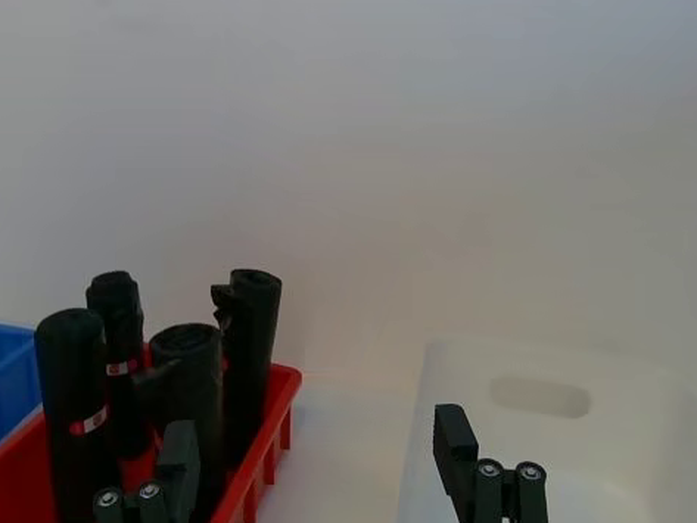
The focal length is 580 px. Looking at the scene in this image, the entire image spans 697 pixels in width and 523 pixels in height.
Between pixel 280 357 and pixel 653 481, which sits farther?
pixel 280 357

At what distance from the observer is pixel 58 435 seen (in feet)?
1.226

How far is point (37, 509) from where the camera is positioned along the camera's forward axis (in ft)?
1.340

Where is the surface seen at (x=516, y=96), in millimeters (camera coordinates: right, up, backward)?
(136, 135, -482)

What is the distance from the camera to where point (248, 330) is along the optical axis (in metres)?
0.445

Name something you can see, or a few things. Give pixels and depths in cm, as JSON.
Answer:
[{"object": "white box", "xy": [572, 402], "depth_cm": 48.3}]

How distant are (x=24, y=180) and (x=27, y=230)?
0.060 metres

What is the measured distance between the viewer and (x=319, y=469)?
499 millimetres

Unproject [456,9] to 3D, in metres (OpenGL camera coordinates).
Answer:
(0.086, 0.203, -0.468)

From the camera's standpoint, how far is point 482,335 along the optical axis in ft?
1.851

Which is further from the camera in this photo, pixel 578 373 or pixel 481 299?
pixel 481 299

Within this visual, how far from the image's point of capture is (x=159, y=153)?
1.878ft

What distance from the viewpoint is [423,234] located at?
54.3 cm

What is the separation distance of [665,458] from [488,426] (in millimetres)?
129

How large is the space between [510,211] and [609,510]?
0.813 feet

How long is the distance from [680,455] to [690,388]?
4.9cm

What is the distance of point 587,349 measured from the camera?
21.45 inches

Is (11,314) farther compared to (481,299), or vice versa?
(11,314)
